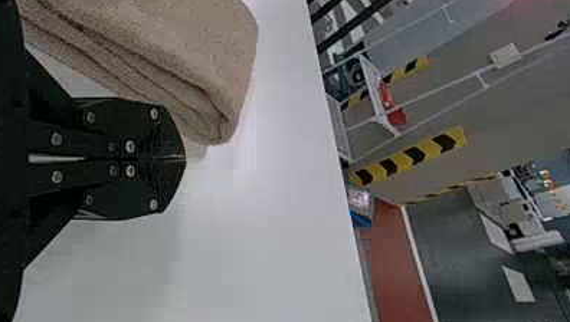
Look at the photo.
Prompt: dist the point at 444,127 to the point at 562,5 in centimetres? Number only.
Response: 85

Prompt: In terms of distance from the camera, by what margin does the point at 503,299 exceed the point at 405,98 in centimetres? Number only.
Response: 217

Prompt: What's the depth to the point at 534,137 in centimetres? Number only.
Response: 186

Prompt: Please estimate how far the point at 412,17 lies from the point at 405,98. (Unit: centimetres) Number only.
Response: 67

